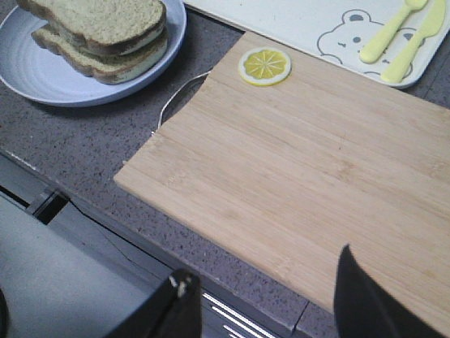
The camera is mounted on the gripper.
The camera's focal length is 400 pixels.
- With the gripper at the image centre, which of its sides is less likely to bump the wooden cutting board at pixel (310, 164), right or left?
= left
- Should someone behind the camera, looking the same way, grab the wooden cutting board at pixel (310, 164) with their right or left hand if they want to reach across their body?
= left
